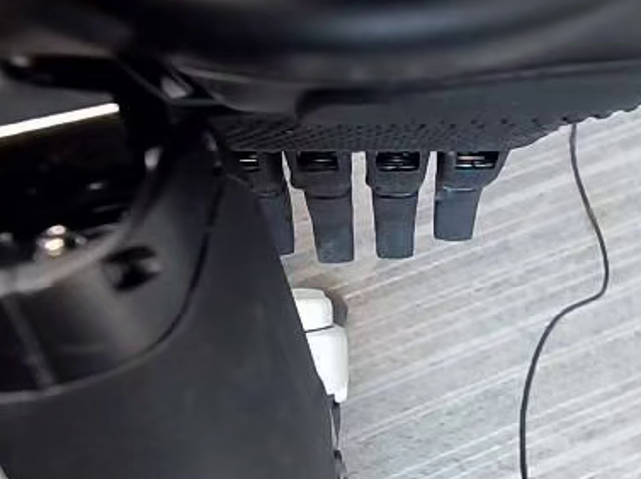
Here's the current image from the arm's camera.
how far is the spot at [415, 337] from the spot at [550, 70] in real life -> 69.8 cm
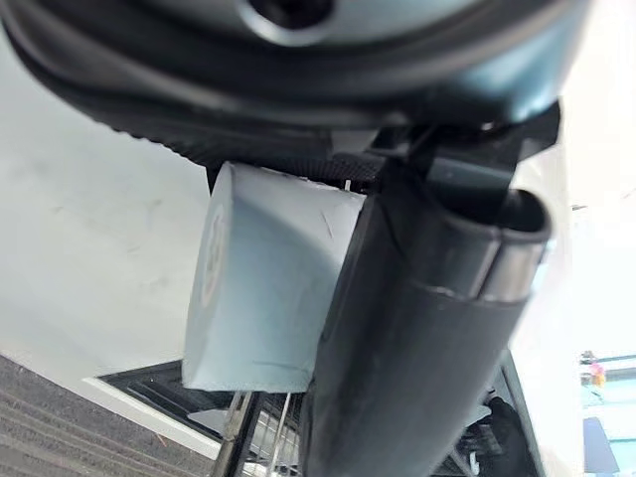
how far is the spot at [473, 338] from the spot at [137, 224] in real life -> 27.2 cm
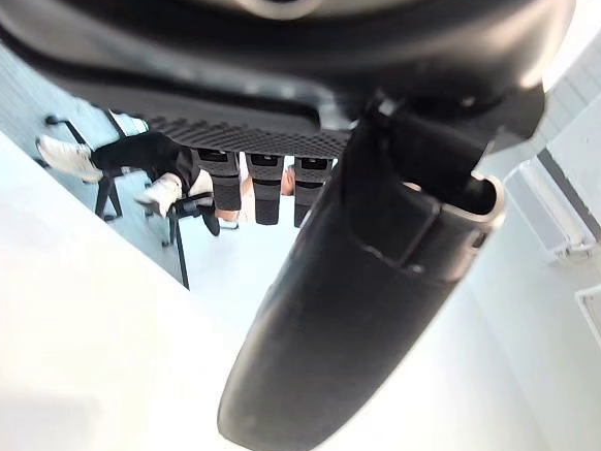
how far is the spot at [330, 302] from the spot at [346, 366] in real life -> 1.7 cm
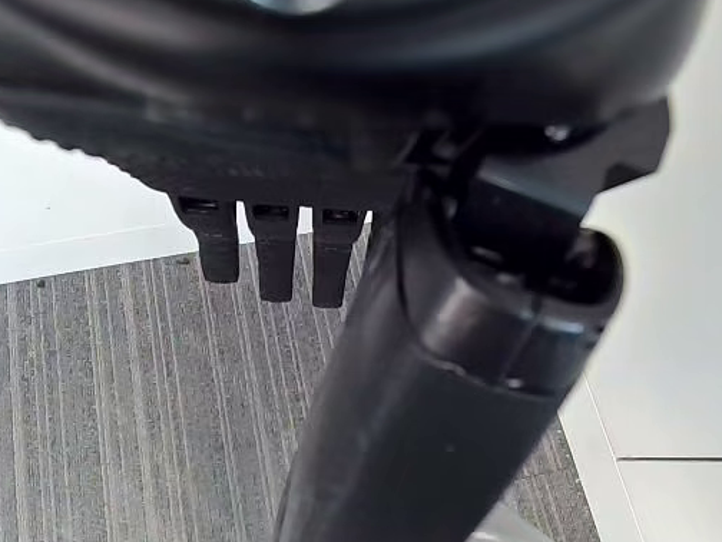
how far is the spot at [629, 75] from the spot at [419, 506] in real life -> 6.1 cm
